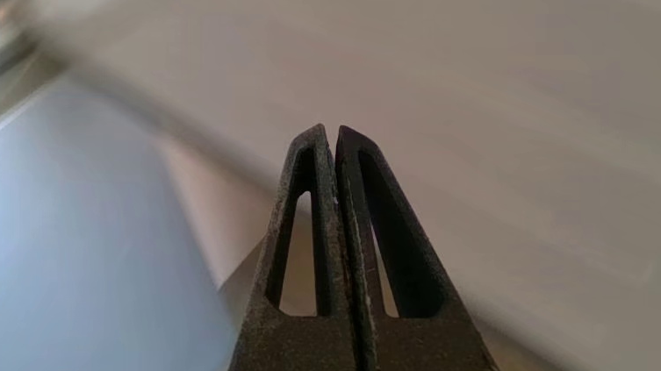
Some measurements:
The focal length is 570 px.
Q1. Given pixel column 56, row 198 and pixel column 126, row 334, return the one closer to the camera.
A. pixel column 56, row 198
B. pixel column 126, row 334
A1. A.

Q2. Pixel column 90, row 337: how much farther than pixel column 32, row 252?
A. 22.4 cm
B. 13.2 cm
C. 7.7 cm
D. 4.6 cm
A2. B.

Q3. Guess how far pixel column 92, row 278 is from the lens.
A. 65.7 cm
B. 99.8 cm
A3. A.

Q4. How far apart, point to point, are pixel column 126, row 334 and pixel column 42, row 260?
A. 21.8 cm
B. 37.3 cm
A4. A.

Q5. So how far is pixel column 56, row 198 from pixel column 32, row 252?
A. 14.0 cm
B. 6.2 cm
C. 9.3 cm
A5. B.

